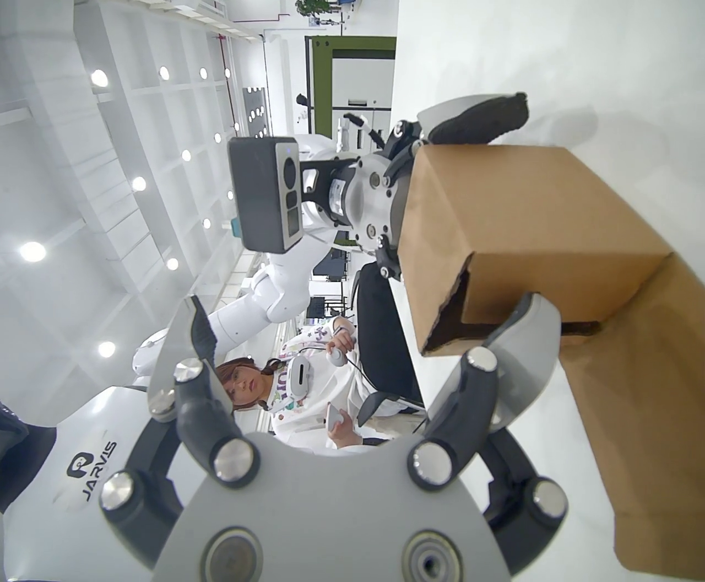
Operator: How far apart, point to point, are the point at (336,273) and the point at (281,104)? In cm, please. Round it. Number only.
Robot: 468
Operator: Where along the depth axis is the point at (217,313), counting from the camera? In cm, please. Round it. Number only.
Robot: 55
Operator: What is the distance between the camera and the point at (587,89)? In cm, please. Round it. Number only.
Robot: 11
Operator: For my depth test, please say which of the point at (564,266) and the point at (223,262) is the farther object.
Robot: point at (223,262)
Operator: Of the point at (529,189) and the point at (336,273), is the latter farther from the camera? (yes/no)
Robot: yes
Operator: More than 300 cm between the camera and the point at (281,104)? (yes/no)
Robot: yes
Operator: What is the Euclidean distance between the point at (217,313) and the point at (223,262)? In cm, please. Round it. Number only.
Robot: 676
